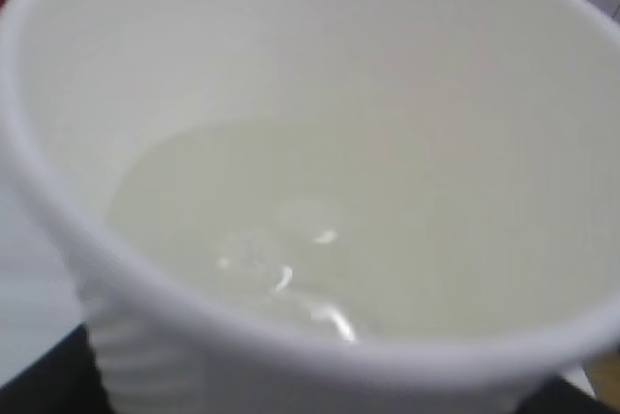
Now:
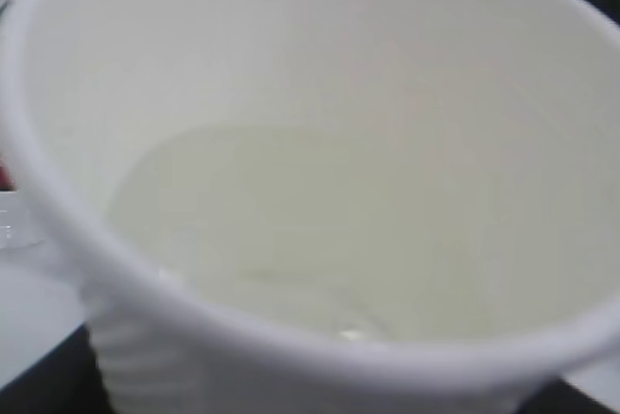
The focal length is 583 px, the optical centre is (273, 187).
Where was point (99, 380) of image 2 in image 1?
on the gripper
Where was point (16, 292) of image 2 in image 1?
out of view
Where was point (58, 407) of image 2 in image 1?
on the gripper
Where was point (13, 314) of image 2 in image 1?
out of view
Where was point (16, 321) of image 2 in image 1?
out of view
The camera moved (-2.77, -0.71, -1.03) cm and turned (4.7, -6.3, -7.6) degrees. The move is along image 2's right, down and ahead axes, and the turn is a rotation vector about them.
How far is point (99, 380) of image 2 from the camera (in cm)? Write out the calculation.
In image 1: it moves with the camera, so can't triangulate
Depth by eye ≈ 8.4 cm
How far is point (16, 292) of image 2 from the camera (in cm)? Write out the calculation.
In image 1: out of view, so can't triangulate
Depth by eye ≈ 24.9 cm
